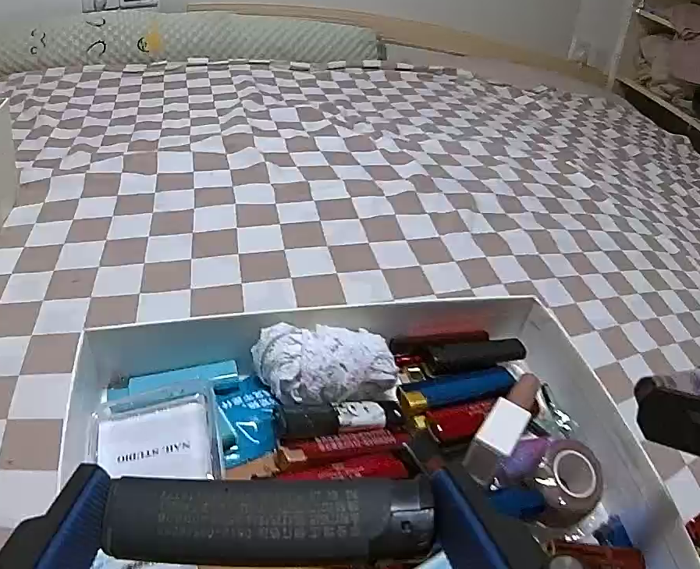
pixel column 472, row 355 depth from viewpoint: 0.315 metres
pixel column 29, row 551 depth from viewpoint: 0.059 metres
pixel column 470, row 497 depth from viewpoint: 0.090 metres
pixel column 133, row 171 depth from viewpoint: 0.474 metres
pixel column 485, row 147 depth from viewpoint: 0.702 metres
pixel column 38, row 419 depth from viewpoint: 0.236 metres
